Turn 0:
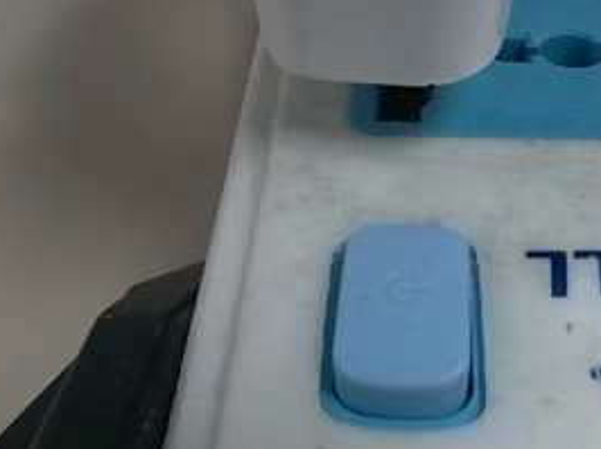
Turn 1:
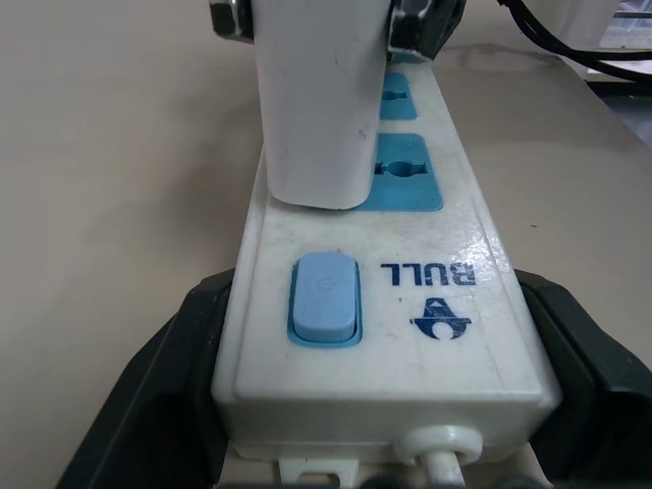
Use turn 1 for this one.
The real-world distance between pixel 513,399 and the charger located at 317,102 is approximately 0.06 m.
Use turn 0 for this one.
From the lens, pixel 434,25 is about 0.08 m away.
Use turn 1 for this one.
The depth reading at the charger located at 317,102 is 0.07 m.
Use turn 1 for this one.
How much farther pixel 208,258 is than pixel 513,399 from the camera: 0.05 m.
